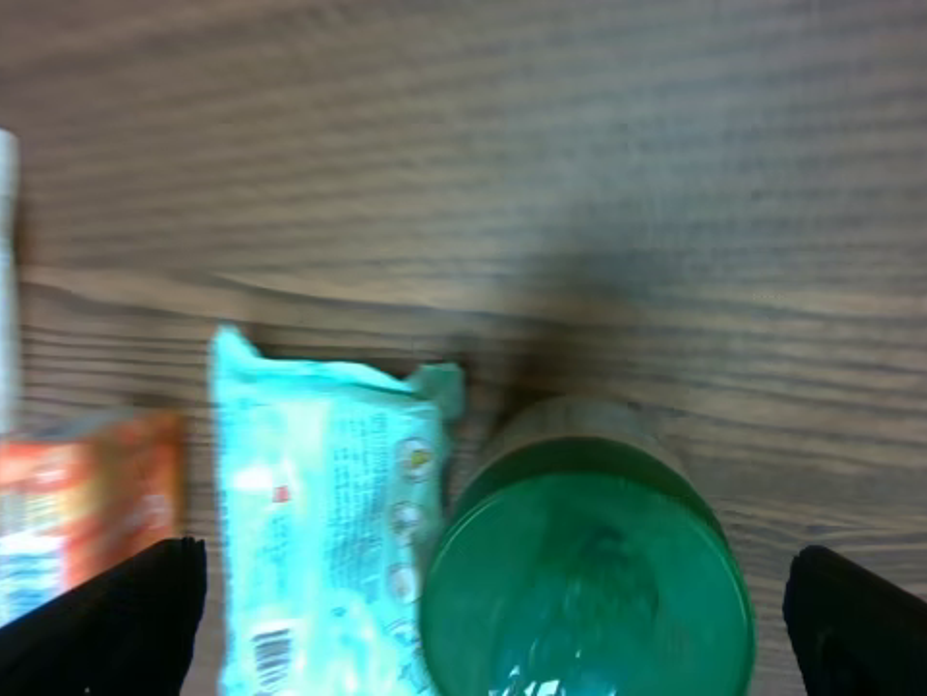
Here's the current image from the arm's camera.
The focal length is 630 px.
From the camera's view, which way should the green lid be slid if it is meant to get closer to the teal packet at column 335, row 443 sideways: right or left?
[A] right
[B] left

[B] left

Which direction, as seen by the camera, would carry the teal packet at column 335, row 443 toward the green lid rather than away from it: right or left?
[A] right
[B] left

[A] right

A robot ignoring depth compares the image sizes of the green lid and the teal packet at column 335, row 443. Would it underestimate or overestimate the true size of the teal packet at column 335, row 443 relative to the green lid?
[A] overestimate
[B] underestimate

[B] underestimate

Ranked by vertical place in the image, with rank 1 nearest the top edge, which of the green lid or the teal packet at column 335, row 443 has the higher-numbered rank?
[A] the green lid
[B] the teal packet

[A] the green lid

